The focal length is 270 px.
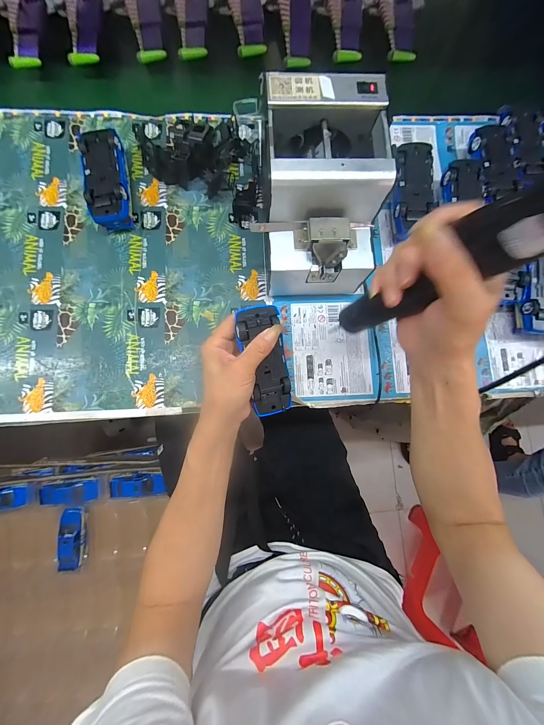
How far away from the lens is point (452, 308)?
184mm

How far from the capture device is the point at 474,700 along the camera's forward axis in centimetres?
19.1

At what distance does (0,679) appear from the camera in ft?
2.076

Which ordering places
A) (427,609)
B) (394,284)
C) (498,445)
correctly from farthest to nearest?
(498,445) > (427,609) > (394,284)

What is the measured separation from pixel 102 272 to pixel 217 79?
0.398m

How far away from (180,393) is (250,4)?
61.0 centimetres

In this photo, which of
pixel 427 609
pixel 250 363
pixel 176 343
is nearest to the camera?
pixel 250 363

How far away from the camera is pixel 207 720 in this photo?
0.719 feet

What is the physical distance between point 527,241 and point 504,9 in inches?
34.83

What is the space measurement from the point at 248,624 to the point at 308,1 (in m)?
0.921

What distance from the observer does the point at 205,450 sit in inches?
11.87

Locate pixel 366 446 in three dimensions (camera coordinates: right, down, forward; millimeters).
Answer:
(342, 305, 981)

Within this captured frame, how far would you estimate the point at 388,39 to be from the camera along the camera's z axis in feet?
1.463

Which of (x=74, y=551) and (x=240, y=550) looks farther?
(x=74, y=551)

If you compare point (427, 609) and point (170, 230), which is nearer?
point (170, 230)

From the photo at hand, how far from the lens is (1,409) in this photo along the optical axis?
1.143 ft

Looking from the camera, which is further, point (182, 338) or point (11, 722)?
point (11, 722)

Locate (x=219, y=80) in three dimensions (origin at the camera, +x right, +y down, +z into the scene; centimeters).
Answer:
(-9.0, -48.6, 46.8)

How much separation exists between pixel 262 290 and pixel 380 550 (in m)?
0.488

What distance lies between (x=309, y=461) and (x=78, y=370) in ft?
1.323

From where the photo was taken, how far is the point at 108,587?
0.629m

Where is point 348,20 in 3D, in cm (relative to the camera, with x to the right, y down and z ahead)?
(12.2, -54.9, 43.6)

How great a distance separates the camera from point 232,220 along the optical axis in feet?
1.318
